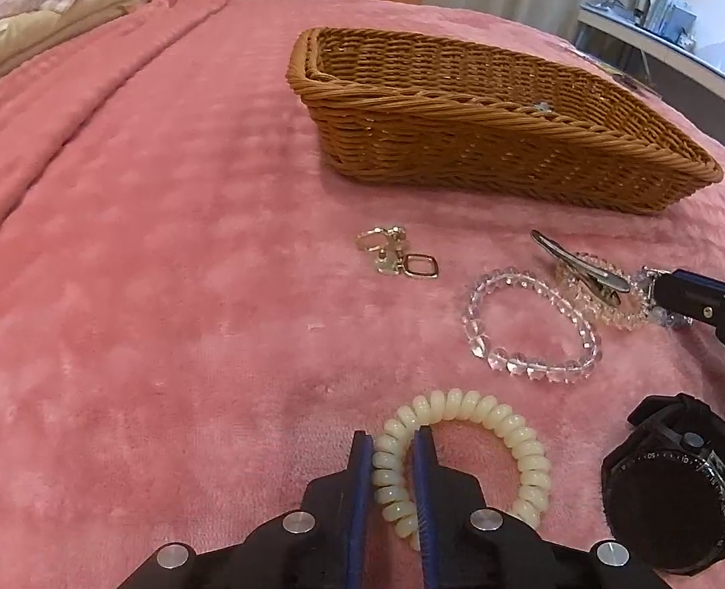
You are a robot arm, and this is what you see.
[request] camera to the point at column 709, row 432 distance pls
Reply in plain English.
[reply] The point at column 709, row 432 is at a depth of 9.3 cm.
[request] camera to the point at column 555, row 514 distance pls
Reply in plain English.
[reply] The point at column 555, row 514 is at a depth of 10.1 cm.
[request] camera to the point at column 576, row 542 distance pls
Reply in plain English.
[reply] The point at column 576, row 542 is at a depth of 9.5 cm.
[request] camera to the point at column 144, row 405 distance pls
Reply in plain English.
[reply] The point at column 144, row 405 is at a depth of 11.6 cm.
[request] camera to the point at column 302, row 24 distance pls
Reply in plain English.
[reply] The point at column 302, row 24 is at a depth of 59.2 cm.
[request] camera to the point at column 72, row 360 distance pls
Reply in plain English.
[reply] The point at column 72, row 360 is at a depth of 12.4 cm.
